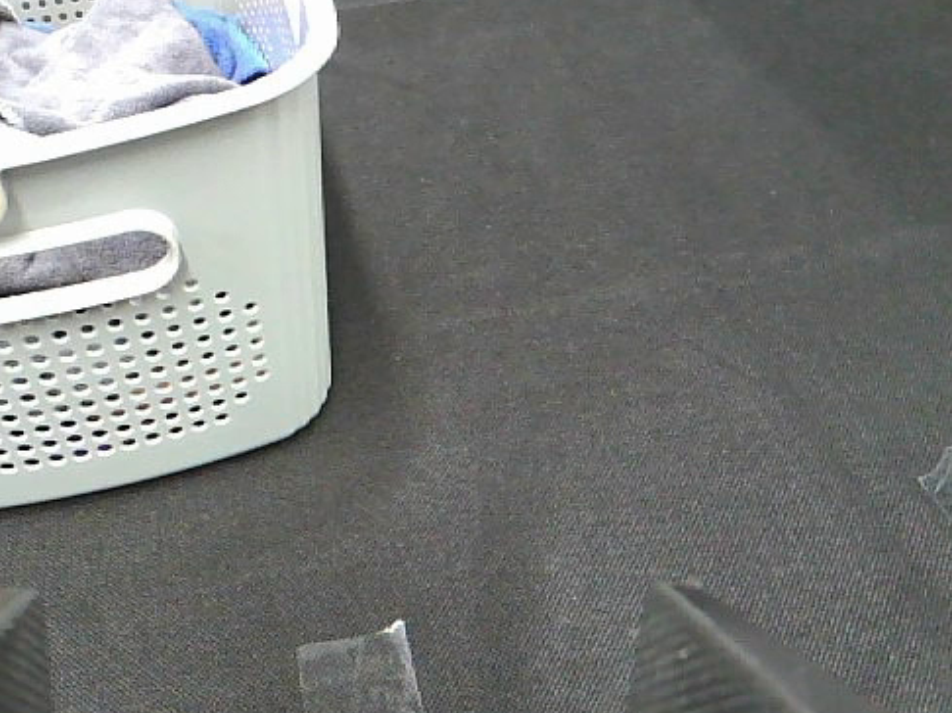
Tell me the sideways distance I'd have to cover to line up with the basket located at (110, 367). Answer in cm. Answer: 8.6 cm left.
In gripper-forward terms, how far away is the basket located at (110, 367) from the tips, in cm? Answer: 26.0 cm.
